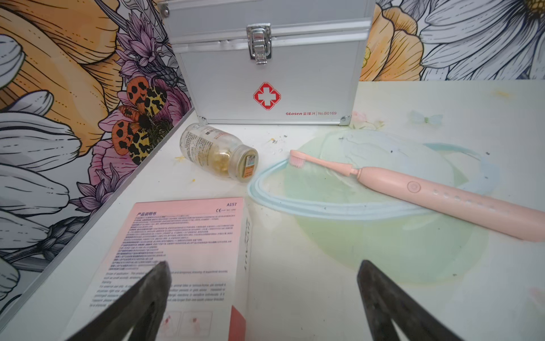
Measured from the fingertips, the pink box at pixel x=182, y=251 is 70mm away.
The left/right gap between the gripper fingers and the pink electric toothbrush at pixel x=442, y=200 measures 157mm to the right.
The forward offset of the pink electric toothbrush at pixel x=442, y=200 from the gripper's fingertips along the gripper's pointing direction is 76mm.
